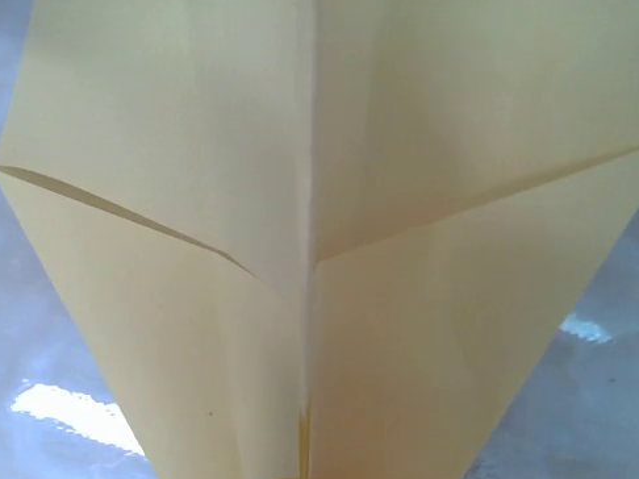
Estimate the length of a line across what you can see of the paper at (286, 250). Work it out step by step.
True span ~ 10.7 cm
Edges: (37, 250), (608, 250)
Span in the image = 608 - 37 = 571 px
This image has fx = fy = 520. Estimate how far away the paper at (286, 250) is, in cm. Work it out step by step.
Distance from the camera = focal length * true span / span in the image = 520 * 10.7 / 571 = 9.7 cm
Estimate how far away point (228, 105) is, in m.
0.092
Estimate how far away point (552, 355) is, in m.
0.098
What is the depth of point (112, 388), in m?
0.104
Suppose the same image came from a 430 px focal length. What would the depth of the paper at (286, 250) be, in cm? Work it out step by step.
Distance from the camera = focal length * true span / span in the image = 430 * 10.7 / 571 = 8.1 cm
